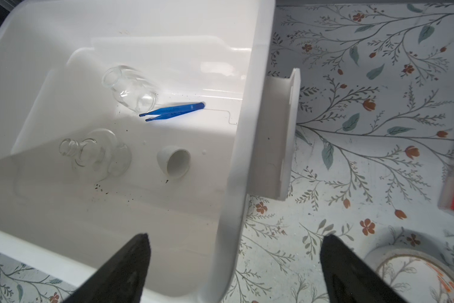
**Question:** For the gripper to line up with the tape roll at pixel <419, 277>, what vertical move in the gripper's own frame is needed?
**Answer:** It's 14.1 cm down.

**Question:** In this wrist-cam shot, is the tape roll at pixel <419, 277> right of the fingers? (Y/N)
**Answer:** Y.

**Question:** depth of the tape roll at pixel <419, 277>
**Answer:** The camera is 21.6 cm from the tape roll at pixel <419, 277>.

